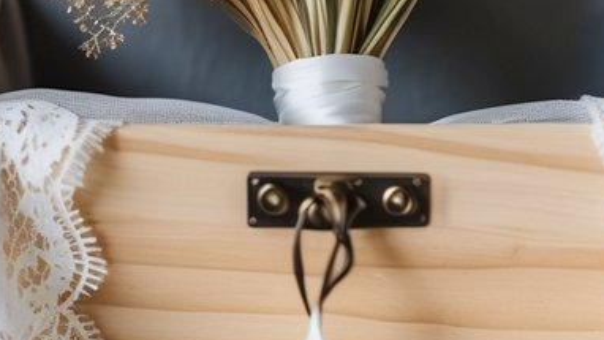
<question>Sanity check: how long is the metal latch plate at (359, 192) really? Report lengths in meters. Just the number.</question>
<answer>0.054</answer>
